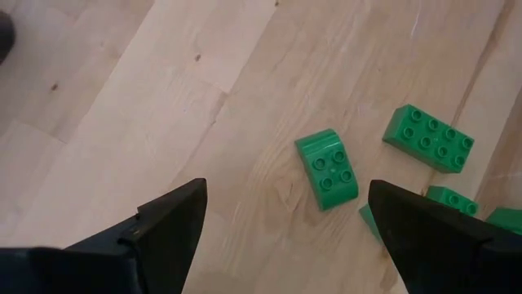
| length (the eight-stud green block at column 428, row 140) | 0.066 m |
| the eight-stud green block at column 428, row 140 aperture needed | 0.035 m |
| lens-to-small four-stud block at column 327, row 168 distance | 0.207 m |
